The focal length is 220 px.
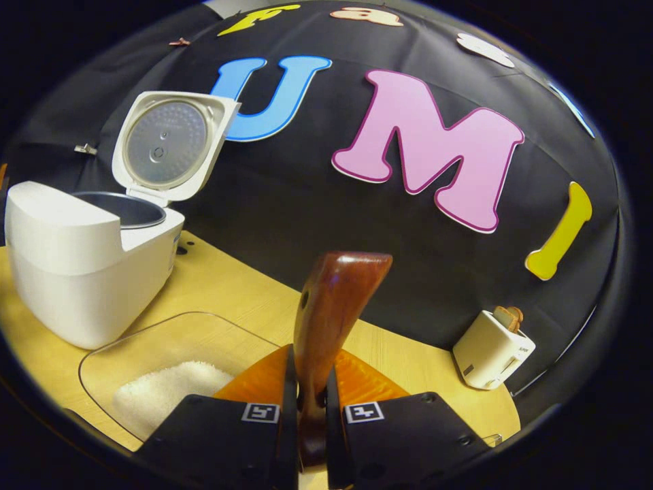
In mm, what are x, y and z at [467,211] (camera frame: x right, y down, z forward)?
(284, -78, 366)

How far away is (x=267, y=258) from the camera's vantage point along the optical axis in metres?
0.542

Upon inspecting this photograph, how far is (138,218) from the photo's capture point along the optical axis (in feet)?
0.896

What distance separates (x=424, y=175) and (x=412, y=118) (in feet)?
0.433

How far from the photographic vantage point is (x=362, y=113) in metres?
0.351

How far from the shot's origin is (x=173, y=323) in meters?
0.249

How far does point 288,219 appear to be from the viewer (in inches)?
18.93

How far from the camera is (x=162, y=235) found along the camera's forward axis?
0.216 m

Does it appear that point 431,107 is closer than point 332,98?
Yes

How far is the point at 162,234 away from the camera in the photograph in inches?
8.49

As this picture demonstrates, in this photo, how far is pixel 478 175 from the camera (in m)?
0.334

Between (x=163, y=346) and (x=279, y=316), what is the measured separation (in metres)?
0.245

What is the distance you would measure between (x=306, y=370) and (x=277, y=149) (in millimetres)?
455

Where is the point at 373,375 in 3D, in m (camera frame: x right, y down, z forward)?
(0.027, 0.077, 0.094)

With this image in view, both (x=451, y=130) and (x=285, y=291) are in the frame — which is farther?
(x=285, y=291)

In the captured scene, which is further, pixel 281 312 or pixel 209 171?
pixel 281 312

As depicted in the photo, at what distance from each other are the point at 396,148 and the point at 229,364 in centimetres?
48.7

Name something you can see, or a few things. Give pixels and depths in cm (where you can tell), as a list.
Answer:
- rice cooker (85,265)
- clear container (166,361)
- dark wooden spoon (332,313): 7.8 cm
- white chopstick holder (492,354)
